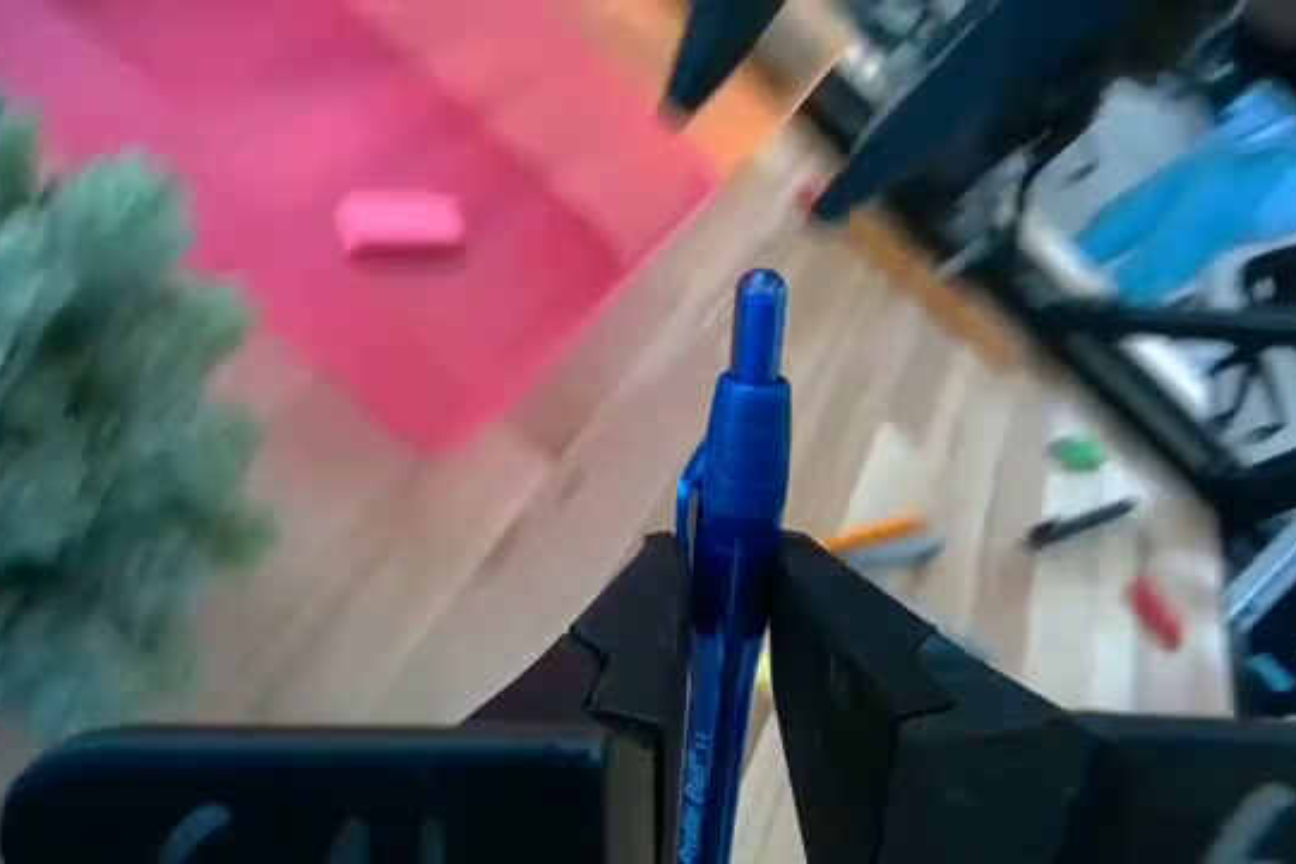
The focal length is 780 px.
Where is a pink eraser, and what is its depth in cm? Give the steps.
Location: (394, 219)
Opposite edges: (336, 224), (461, 216)
Size in pixels = √((461 − 336)² + (224 − 216)²) = 125 px
Physical size ≈ 5.5 cm
Depth = focal length × physical size / size in pixels = 780 × 5.5 / 125 = 34.3 cm
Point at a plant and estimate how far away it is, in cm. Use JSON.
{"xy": [73, 514], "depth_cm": 12.5}
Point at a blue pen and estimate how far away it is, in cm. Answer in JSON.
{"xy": [740, 466], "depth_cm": 9.4}
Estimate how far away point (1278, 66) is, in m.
0.158
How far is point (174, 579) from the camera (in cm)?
14.6
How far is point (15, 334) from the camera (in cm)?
11.5
